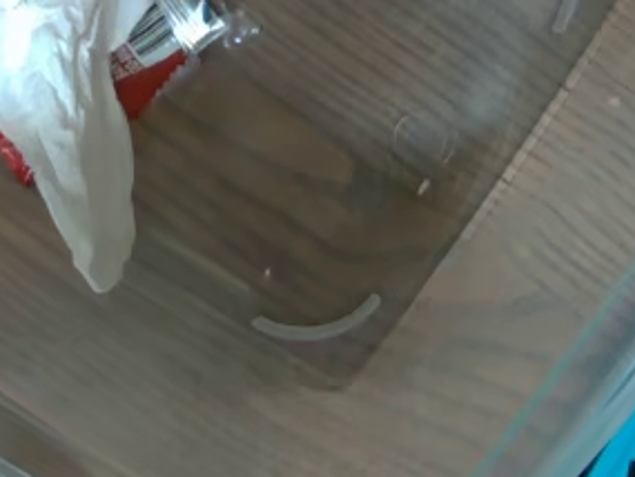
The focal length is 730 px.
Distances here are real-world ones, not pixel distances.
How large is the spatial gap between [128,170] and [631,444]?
0.561 ft

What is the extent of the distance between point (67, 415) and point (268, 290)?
77mm

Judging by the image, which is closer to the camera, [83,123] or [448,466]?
[83,123]

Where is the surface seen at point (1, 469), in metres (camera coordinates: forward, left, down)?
(0.232, 0.103, 0.075)

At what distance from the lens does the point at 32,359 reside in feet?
0.741

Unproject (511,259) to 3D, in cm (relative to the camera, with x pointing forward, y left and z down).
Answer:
(21.8, -5.7, 0.6)

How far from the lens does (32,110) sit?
16.1 cm

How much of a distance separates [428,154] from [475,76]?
26mm

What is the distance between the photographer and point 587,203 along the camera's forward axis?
215mm

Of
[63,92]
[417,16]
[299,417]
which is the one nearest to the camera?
[63,92]

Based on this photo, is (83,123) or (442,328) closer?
(83,123)

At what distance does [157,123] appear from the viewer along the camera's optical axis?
0.694 feet

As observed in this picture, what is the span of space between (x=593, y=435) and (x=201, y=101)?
0.139 meters

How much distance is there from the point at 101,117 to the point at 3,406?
0.114m

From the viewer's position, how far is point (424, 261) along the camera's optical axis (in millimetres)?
218

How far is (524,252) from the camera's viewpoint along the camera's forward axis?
218mm

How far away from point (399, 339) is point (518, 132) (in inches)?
2.78

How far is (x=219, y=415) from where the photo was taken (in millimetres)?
228

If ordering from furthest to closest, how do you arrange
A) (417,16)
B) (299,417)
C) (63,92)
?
(299,417) > (417,16) > (63,92)

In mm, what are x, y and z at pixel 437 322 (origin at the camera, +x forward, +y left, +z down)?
(222, -36, 25)

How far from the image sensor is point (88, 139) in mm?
163

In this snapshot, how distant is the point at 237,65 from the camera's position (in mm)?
208
